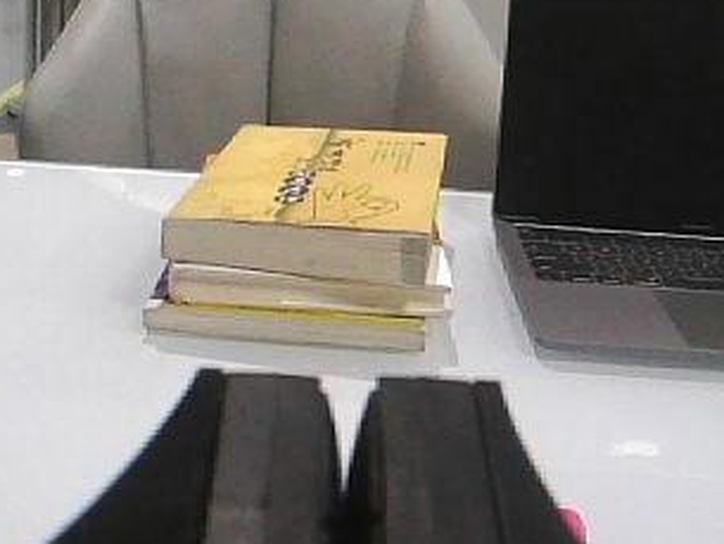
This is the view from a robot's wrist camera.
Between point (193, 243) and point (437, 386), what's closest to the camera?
point (437, 386)
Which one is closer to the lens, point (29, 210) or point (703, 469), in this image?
point (703, 469)
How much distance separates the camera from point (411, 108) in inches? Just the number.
45.4
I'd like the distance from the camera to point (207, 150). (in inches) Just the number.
45.9
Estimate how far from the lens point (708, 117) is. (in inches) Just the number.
32.4
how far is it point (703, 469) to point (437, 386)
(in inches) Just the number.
18.2
